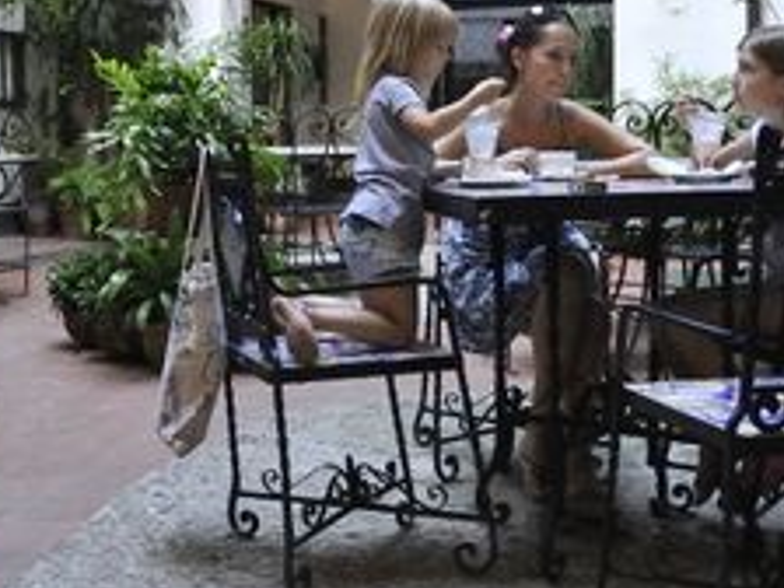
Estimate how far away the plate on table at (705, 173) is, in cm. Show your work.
Endpoints: (646, 166), (751, 177)
Actual size ≈ 26.3 cm
Size in the image = sqrt((751 - 646)^2 + (177 - 166)^2) = 106 px
Focal length ≈ 1270 px
Depth = focal length * actual size / size in the image = 1270 * 26.3 / 106 = 315.1 cm
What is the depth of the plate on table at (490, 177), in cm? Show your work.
Endpoints: (458, 178), (531, 178)
Actual size ≈ 16.9 cm
Size in the image = 531 - 458 = 73 px
Depth = focal length * actual size / size in the image = 1270 * 16.9 / 73 = 294.0 cm
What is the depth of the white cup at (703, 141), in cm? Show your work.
Endpoints: (701, 108), (701, 168)
Actual size ≈ 16.0 cm
Size in the image = 168 - 108 = 60 px
Depth = focal length * actual size / size in the image = 1270 * 16.0 / 60 = 338.7 cm
